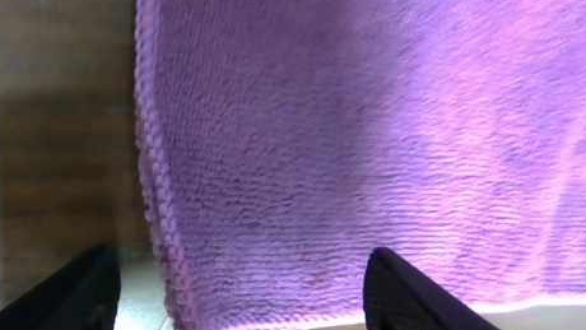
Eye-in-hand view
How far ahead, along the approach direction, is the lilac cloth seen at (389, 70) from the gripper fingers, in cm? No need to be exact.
3 centimeters more.
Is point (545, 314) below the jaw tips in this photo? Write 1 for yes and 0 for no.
1.
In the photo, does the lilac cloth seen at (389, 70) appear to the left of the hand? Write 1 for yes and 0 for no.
0
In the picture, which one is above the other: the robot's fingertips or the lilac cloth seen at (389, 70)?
The lilac cloth seen at (389, 70) appears above the robot's fingertips in the picture.
